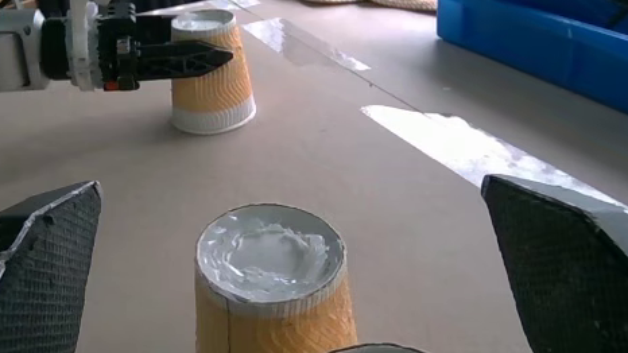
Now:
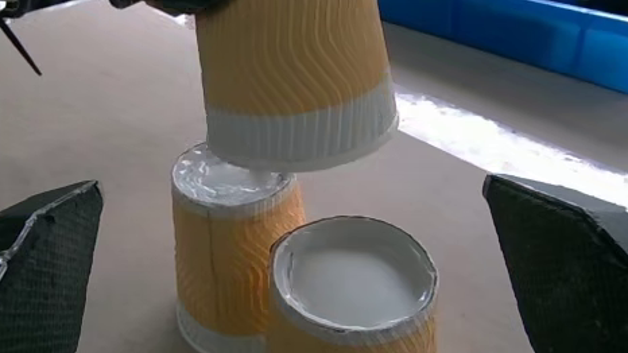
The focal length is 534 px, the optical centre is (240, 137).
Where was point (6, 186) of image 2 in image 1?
hidden
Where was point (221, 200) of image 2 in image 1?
[247, 290]
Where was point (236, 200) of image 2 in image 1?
[264, 294]
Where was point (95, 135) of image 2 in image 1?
[153, 159]
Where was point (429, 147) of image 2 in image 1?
hidden
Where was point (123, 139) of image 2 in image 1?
[180, 168]
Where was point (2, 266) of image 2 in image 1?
on the gripper
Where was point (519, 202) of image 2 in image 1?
on the gripper
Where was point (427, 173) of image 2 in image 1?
hidden
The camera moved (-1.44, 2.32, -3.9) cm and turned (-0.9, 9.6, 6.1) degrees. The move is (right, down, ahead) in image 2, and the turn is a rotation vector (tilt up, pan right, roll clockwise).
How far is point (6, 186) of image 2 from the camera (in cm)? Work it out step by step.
In image 1: hidden, so can't triangulate
Depth ≈ 38.3 cm
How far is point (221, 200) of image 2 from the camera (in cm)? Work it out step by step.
In image 1: (247, 290)
Lens distortion: small
With the camera's turn undone = (247, 290) rotated by (0.9, -9.6, -6.1) degrees = (173, 286)
Shift in y = 286 - 200 = 86 px
Pixels from centre = 286 - 137 = 149 px
Depth = (focal length · move down - pixels from centre · move ahead) / shift = (534 · 2.32 - 149 · (-3.9)) / 86 = (1238.88 - (-581.1)) / 86 = 1819.98 / 86 = 21.2 cm
